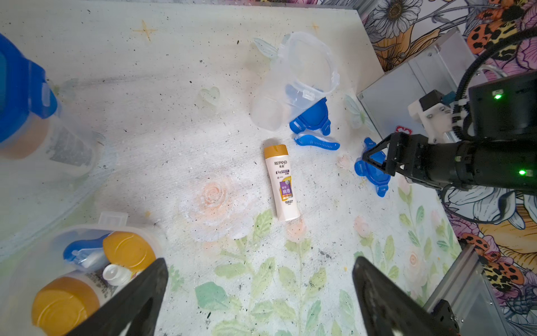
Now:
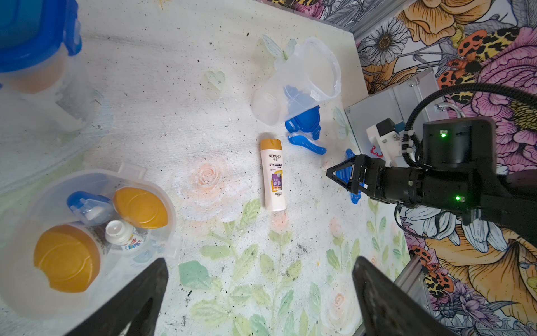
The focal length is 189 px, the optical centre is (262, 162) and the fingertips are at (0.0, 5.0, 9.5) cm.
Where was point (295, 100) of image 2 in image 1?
[296, 98]
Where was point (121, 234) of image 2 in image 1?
[120, 276]
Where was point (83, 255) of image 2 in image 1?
[77, 308]
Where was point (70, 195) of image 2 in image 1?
[67, 247]
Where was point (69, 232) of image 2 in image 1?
[62, 287]
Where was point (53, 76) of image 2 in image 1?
[39, 137]
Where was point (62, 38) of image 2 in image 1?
[28, 106]
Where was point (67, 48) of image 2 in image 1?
[36, 113]
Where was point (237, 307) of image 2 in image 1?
[259, 324]
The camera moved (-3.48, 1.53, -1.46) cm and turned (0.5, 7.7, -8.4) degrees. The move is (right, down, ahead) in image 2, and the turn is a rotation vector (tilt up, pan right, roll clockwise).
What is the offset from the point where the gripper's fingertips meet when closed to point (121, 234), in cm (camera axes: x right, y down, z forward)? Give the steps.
Match in image 1: (120, 276)
Lens distortion: small
With the camera's turn undone = (120, 276) rotated by (-0.5, -7.7, 8.4) degrees = (56, 266)
Parallax in x = 56 − 121 = -65 px
Pixels from centre = 56 − 262 = -206 px
Depth = (focal length × move right − pixels from centre × move ahead) / parallax = (189 × (-3.48) − (-206) × (-1.46)) / (-65) = (-657.72 − 300.76) / (-65) = -958.48 / (-65) = 14.7 cm
Right of the camera ≈ -11.0 cm
Down from the camera ≈ 5.3 cm
From the fingertips = (right, down, depth) − fingertips = (-11.0, 5.3, 14.7) − (0.0, 5.0, 9.5) = (-11.0, 0.3, 5.2) cm
Between the fingers? no
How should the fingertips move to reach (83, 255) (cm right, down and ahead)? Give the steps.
Match in image 1: (77, 308)
Lens distortion: small
With the camera's turn undone = (77, 308) rotated by (-0.5, -7.7, 8.4) degrees = (-7, 300)
Parallax in x = -7 − 83 = -90 px
Pixels from centre = -7 − 262 = -269 px
Depth = (focal length × move right − pixels from centre × move ahead) / parallax = (189 × (-3.48) − (-269) × (-1.46)) / (-90) = (-657.72 − 392.74) / (-90) = -1050.46 / (-90) = 11.7 cm
Right of the camera ≈ -11.2 cm
Down from the camera ≈ 5.4 cm
From the fingertips = (right, down, depth) − fingertips = (-11.2, 5.4, 11.7) − (0.0, 5.0, 9.5) = (-11.2, 0.4, 2.2) cm
Between the fingers? no
